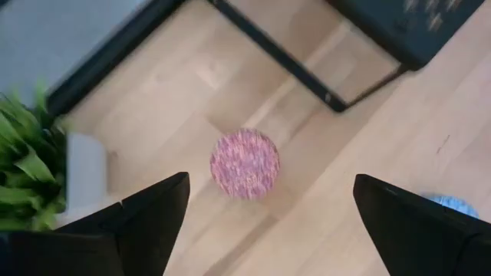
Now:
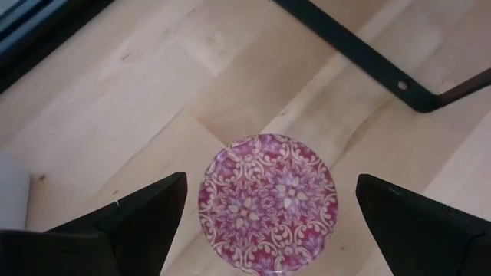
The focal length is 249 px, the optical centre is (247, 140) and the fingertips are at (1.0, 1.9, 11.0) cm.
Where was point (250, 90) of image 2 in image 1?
[238, 98]
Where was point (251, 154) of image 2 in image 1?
[237, 141]
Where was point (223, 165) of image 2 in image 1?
[222, 147]
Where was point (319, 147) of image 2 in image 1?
[276, 135]
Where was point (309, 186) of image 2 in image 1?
[266, 159]
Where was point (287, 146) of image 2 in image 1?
[255, 137]
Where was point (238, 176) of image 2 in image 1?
[230, 154]
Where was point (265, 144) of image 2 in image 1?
[243, 136]
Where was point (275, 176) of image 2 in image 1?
[250, 154]
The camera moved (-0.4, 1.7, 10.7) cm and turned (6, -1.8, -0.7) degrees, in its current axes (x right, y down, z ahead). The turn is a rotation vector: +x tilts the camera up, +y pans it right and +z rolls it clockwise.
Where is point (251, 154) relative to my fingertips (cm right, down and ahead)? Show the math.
Same point in image 1: (237, 141)
Lens distortion: small
With the camera's turn undone = (237, 141) rotated by (-6, 1.8, 0.7) degrees = (245, 167)
Shift in y = 167 - 154 = 13 px
Pixels from centre = 167 - 140 = 27 px
Depth = (focal length · move down - pixels from centre · move ahead) / shift = (249 · 1.7 - 27 · 10.7) / 13 = (423.3 - 288.9) / 13 = 134.4 / 13 = 10.3 cm
Right of the camera = (x - centre x) · depth / focal length = (251 - 247) · 10.3 / 249 = 0.2 cm
Down from the camera = (y - centre y) · depth / focal length = (154 - 140) · 10.3 / 249 = 0.6 cm
Offset = (right, down, depth) - fingertips = (0.2, 0.6, 10.3) - (1.0, 1.9, 11.0) = (-0.8, -1.3, -0.7) cm
Between the fingers? maybe
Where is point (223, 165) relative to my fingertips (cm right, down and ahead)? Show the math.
Same point in image 1: (222, 147)
Lens distortion: small
With the camera's turn undone = (222, 147) rotated by (-6, 1.8, 0.7) degrees = (229, 173)
Shift in y = 173 - 165 = 8 px, too small to triangulate
Estimated depth ≈ 11.2 cm
Right of the camera = (x - centre x) · depth / focal length = (223 - 247) · 11.2 / 249 = -1.1 cm
Down from the camera = (y - centre y) · depth / focal length = (165 - 140) · 11.2 / 249 = 1.1 cm
Offset = (right, down, depth) - fingertips = (-1.1, 1.1, 11.2) - (1.0, 1.9, 11.0) = (-2.1, -0.8, 0.2) cm
Between the fingers? maybe
